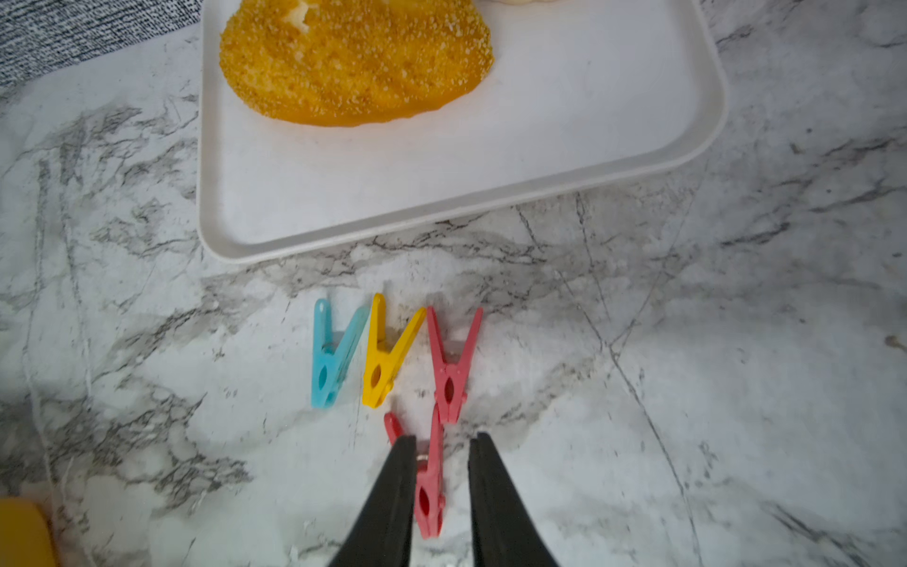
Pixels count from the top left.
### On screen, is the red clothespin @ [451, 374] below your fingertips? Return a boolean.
false

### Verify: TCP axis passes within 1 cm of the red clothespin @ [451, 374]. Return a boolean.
false

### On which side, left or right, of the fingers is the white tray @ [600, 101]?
right

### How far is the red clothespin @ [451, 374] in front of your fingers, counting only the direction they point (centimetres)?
5.9 cm

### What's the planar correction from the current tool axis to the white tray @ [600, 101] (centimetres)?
right by 8.7 cm, up by 9.0 cm

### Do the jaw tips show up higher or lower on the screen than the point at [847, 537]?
higher

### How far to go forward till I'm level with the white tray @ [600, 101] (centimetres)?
13.7 cm

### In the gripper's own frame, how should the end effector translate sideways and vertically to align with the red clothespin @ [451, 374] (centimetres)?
right by 0.4 cm, down by 2.5 cm

